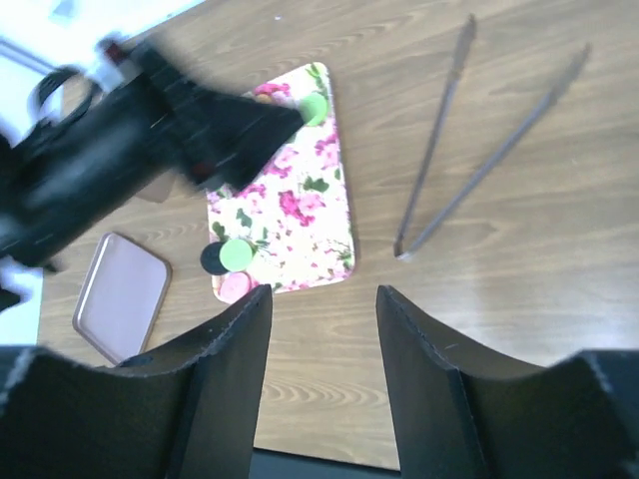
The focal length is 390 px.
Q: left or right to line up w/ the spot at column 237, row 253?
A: Left
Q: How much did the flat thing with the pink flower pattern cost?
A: I can't tell its price from a photo.
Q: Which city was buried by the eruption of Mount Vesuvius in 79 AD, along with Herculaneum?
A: Pompeii was buried by that eruption.
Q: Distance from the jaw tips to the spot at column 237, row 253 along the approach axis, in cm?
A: Roughly 23.9 cm
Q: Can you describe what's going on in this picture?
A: A gripper's two dark fingers reach over a wood-grain surface. On it are a flat, flower-patterned item with small colored discs, a pale rectangular tray, and two long, thin dark strips that nearly meet at one end. A large, blurry dark object fills much of the left side.
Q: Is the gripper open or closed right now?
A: It's open.
